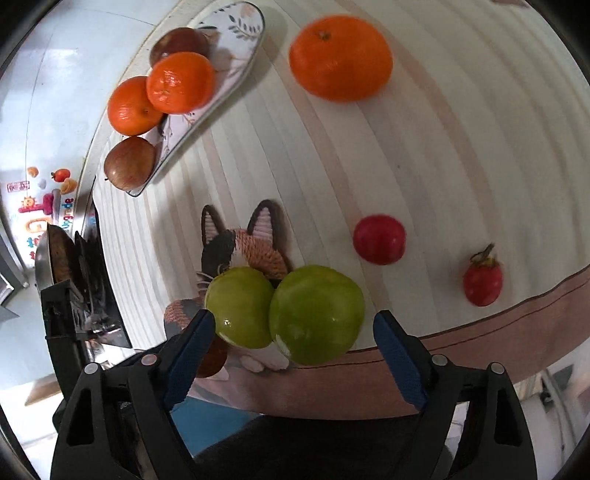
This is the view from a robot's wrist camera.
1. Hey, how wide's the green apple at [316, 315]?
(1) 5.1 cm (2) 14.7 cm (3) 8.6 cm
1
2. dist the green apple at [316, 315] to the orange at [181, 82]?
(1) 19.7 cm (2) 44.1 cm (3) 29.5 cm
1
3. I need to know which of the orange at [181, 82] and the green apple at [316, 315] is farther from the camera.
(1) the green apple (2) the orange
2
